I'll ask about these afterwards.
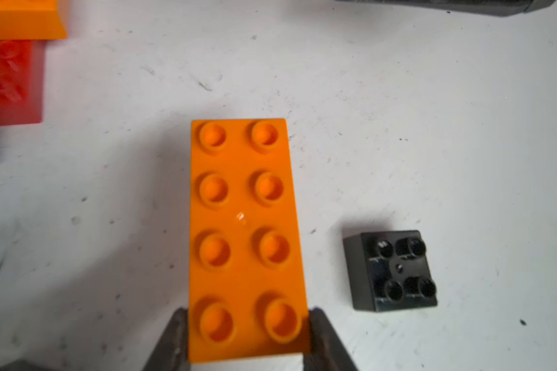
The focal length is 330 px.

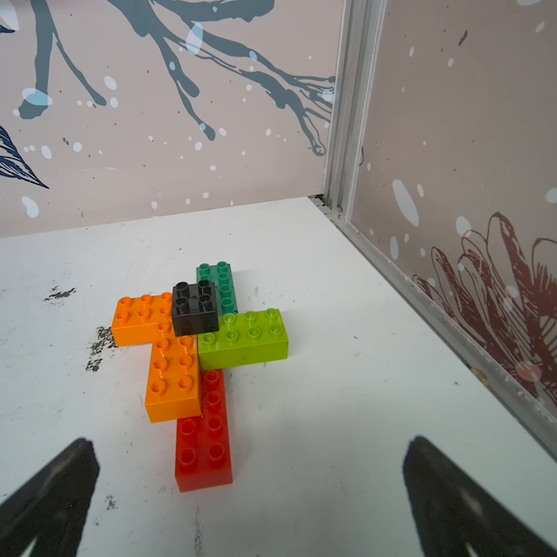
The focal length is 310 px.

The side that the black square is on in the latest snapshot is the left.
